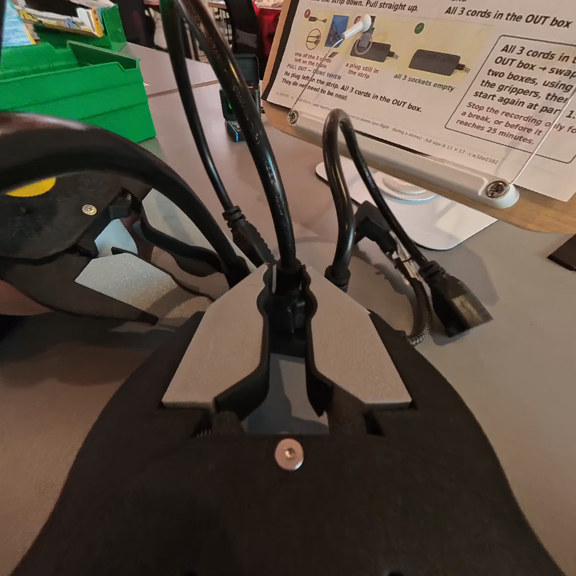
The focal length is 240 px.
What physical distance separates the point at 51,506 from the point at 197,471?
161 millimetres

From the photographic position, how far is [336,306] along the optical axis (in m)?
0.10

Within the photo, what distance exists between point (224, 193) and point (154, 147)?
321 millimetres

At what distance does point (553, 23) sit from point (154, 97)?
27.42 inches

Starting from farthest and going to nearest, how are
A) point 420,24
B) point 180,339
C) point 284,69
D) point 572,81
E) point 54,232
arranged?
point 284,69 > point 420,24 > point 572,81 > point 54,232 > point 180,339

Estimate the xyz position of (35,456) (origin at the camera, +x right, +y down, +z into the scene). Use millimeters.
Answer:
(-150, 100, 144)

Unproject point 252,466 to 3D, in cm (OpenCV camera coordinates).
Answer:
(-0.7, 3.5, 4.8)

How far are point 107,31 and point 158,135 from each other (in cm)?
75.7

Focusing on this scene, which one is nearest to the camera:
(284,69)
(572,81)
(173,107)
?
(572,81)

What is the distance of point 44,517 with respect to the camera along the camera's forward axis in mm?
128

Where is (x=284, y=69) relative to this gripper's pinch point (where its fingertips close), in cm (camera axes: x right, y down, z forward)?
(-0.3, -22.0, 10.6)

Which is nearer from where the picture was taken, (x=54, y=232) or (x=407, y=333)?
(x=54, y=232)

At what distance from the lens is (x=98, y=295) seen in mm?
119

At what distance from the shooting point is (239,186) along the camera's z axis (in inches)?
13.24

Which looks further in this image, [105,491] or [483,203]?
[483,203]

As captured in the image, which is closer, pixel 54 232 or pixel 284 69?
pixel 54 232

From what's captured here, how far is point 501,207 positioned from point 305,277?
0.17m

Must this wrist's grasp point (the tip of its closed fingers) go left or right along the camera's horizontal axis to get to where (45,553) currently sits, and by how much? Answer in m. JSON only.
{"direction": "left", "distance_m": 0.040}

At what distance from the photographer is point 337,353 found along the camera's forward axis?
0.255 feet

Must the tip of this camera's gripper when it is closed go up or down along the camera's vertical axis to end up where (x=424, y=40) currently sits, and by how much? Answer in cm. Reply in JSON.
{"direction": "up", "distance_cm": 18.1}

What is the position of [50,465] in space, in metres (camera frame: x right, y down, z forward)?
(-0.139, 0.104, 0.142)

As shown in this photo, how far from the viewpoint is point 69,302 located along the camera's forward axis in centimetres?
11.2

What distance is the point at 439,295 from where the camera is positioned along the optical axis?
19.1 cm

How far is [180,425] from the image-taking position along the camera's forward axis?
5.8cm

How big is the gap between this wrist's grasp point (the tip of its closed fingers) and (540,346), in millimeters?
218

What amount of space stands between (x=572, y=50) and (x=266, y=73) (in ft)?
0.84

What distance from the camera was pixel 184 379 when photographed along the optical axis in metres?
0.07
